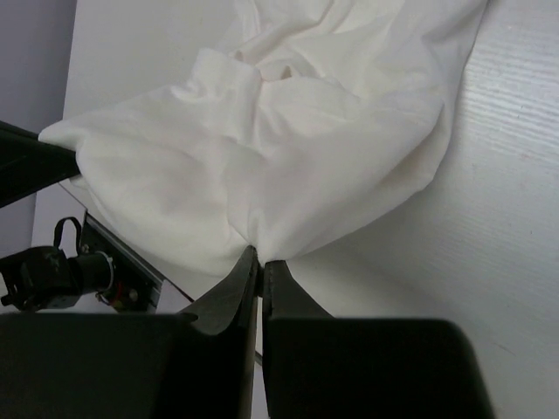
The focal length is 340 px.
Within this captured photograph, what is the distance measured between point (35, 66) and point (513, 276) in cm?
79.0

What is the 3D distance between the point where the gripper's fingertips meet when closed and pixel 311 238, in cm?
3.0

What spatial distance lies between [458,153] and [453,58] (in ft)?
0.236

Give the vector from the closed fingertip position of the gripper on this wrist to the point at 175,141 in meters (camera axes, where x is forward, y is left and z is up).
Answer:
(0.093, 0.067, 0.068)

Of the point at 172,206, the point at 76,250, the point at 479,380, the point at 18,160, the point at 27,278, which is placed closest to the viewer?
the point at 479,380

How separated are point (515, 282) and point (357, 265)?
0.127 meters

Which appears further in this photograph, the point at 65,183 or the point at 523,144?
the point at 65,183

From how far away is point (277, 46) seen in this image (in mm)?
338

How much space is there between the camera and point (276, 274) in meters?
0.105

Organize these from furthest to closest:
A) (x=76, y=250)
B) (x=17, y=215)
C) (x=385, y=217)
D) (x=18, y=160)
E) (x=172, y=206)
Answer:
(x=17, y=215)
(x=76, y=250)
(x=385, y=217)
(x=18, y=160)
(x=172, y=206)

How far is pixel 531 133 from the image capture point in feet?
0.805

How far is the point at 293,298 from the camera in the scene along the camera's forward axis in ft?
0.283

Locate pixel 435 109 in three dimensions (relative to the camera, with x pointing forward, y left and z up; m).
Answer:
(0.247, -0.113, 0.076)

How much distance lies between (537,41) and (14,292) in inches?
23.59

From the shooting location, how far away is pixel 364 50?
0.289 metres

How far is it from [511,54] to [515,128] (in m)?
0.054

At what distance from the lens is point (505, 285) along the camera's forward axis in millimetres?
262

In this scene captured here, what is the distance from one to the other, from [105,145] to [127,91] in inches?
13.47

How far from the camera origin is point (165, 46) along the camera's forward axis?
1.516 feet

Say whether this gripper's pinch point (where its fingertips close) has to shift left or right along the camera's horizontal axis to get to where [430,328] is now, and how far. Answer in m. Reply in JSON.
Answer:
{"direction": "right", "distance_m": 0.021}

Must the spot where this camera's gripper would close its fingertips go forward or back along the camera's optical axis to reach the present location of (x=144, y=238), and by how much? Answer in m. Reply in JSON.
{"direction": "forward", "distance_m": 0.048}

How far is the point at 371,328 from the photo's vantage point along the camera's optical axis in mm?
33

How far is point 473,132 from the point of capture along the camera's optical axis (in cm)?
26.6

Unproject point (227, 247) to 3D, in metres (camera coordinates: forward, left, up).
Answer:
(0.176, 0.027, -0.017)

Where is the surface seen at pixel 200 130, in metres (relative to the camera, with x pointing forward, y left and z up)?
(0.259, 0.060, 0.064)

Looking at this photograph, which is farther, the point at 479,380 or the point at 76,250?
the point at 76,250

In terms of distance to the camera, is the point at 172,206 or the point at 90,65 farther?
the point at 90,65
